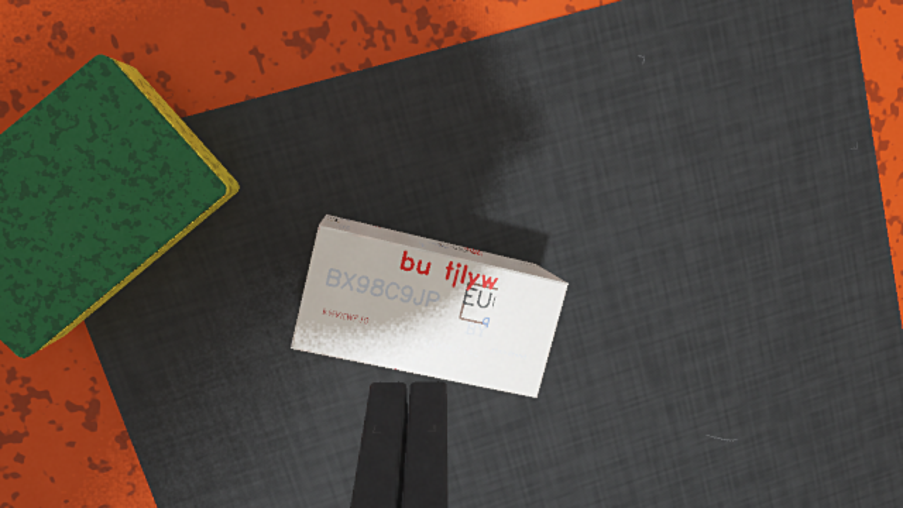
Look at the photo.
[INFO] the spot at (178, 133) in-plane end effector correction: Left: 9.3 centimetres / up: 1.8 centimetres
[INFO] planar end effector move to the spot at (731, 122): Right: 14.2 centimetres / up: 0.7 centimetres
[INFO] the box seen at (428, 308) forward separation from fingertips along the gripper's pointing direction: 10.4 centimetres
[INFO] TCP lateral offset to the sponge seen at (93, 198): Left: 12.2 centimetres
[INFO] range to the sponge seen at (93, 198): 23.7 centimetres
